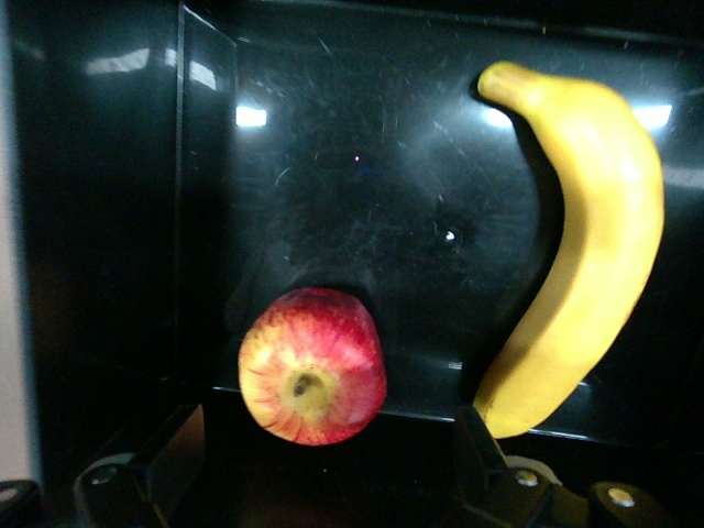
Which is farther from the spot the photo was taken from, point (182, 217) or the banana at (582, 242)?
That would be point (182, 217).
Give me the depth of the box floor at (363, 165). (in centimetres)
22.4 cm.
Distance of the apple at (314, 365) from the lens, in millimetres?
Somewhere near 184 mm.
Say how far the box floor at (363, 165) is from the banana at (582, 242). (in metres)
About 0.112 m, straight-line.
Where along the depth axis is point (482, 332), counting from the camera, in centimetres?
Roughly 24.2 cm from the viewpoint.
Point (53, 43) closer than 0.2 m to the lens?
yes
